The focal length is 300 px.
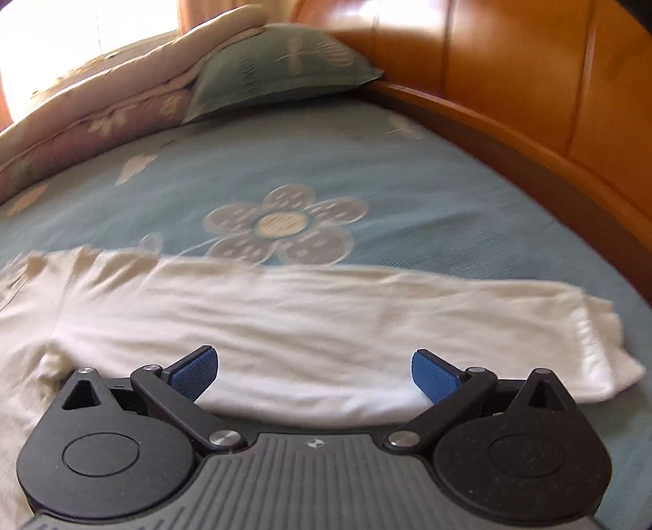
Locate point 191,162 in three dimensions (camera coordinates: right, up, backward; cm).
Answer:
(-19.2, 18.3, -42.0)

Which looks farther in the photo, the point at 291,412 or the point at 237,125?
the point at 237,125

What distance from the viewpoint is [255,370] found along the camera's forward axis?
0.528 feet

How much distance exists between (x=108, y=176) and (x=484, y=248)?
59.1 centimetres

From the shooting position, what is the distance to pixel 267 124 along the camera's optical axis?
518 millimetres

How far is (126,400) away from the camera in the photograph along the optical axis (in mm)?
75

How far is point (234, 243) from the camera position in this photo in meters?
0.267

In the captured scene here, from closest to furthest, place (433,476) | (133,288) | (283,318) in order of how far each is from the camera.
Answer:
(433,476) < (283,318) < (133,288)

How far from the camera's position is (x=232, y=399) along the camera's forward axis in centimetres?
14.7

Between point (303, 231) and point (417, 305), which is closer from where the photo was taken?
point (417, 305)

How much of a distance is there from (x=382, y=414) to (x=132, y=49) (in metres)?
2.581

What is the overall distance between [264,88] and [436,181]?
0.441m

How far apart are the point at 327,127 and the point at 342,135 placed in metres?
0.053

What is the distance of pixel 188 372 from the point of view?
10.3cm

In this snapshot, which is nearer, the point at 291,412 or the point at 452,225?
the point at 291,412

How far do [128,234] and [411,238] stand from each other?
0.295 metres

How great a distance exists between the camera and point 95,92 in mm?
523

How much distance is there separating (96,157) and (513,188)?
86.9 centimetres

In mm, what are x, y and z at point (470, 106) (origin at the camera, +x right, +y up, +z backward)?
(242, 272, -374)

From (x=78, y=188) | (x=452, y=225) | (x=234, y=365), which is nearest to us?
(x=234, y=365)

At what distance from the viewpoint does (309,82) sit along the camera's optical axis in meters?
0.559

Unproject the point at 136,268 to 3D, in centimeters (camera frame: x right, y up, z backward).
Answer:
(-15.8, 1.0, -23.6)

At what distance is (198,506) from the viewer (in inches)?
1.47
